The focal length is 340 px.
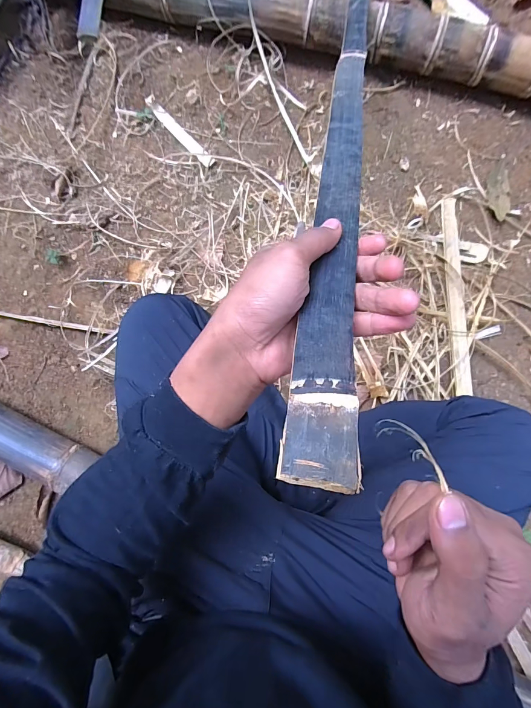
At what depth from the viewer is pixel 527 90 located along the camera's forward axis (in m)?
0.698

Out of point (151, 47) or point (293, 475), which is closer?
point (293, 475)

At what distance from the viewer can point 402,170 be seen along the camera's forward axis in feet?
2.369

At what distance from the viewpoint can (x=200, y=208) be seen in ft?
2.376

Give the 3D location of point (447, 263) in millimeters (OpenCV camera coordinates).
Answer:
(320, -153, 634)

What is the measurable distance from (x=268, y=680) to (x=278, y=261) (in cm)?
29.1

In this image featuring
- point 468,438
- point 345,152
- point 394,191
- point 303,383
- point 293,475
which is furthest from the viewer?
point 394,191

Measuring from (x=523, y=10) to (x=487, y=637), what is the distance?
3.734 ft

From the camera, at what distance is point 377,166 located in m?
0.726

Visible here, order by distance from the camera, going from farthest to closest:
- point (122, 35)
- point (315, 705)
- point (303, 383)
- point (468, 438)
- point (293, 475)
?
point (122, 35) → point (468, 438) → point (315, 705) → point (303, 383) → point (293, 475)

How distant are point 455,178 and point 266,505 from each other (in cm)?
71.6

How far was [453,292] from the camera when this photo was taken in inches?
24.89

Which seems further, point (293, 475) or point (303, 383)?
point (303, 383)

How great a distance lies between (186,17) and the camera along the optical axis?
0.757 meters

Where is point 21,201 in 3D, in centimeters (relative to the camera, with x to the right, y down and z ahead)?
(-50.5, -30.6, 72.1)

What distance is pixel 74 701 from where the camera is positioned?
0.531 ft

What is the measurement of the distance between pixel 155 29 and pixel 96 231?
45.5 cm

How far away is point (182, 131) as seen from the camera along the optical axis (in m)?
0.753

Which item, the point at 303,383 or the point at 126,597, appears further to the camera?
the point at 126,597

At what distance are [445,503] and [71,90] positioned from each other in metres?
1.006

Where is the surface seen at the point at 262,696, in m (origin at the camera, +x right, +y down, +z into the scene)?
(-0.002, 0.235, 0.207)

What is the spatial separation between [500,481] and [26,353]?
2.680 feet

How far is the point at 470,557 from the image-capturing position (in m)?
0.149
